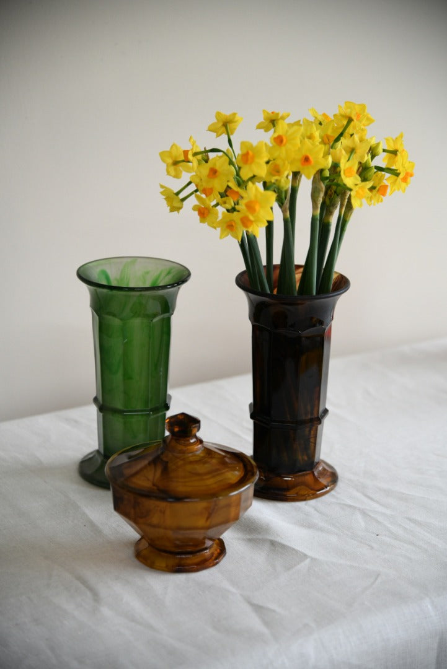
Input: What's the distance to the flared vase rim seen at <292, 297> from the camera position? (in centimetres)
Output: 102.9 centimetres
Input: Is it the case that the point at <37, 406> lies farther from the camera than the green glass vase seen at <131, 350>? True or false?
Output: true
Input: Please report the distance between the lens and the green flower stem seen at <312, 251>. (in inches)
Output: 40.5 inches
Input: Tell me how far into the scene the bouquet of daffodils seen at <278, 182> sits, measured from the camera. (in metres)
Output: 0.981 metres
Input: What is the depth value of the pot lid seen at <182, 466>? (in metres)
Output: 0.942 metres
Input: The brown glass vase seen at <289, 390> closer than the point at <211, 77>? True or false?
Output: true
